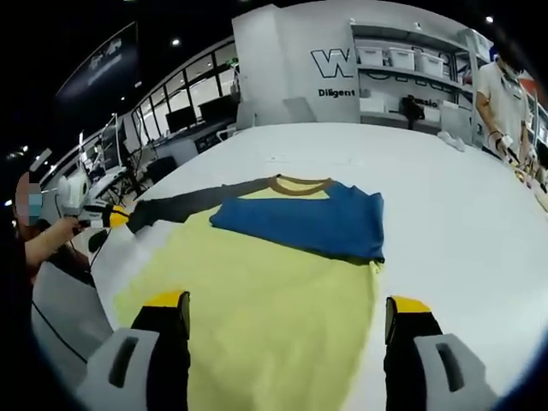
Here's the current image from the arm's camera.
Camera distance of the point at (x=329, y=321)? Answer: Estimated at 15.9 centimetres.
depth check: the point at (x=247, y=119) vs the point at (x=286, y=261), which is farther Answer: The point at (x=247, y=119) is more distant.
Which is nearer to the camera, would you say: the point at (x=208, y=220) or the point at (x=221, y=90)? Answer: Going with the point at (x=208, y=220).
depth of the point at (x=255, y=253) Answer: Depth: 25.0 centimetres.
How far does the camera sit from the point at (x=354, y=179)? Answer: Approximately 37.4 centimetres.
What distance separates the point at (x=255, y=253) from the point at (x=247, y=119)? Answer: 213.9 centimetres
